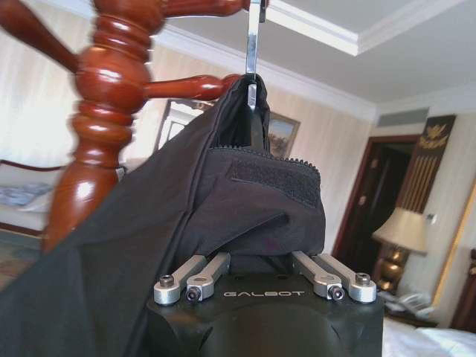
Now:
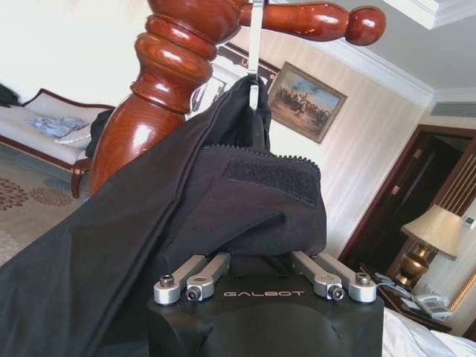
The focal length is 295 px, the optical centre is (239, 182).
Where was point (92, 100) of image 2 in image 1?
[54, 162]
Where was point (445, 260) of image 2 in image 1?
[418, 258]
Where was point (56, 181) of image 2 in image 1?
[25, 250]
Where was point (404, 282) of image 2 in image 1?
[387, 286]
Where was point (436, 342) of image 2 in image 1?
[424, 338]
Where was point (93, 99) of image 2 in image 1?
[54, 161]
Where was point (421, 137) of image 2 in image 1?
[374, 148]
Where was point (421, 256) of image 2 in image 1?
[396, 258]
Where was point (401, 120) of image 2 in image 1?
[353, 136]
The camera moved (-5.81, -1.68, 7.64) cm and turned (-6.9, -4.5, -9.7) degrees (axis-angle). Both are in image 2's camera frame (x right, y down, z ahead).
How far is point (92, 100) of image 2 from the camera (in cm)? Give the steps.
Match in image 1: (54, 162)
Lens distortion: small
With the camera's turn undone = (54, 162) rotated by (6.9, 4.5, 9.7) degrees = (90, 99)
Parallax in x = 90 - 92 = -2 px, too small to triangulate
Estimated depth ≈ 306.5 cm
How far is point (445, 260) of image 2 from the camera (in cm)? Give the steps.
Match in image 1: (418, 258)
Lens distortion: small
With the camera's turn undone = (418, 258) rotated by (6.9, 4.5, 9.7) degrees = (432, 255)
Parallax in x = 432 - 445 = -13 px
Pixels from centre = 432 - 239 = 193 px
Depth = (focal length × move right - pixels from centre × move ahead) / parallax = (295 × (-5.81) - 193 × 7.64) / (-13) = (-1713.95 - 1474.52) / (-13) = -3188.47 / (-13) = 245.3 cm
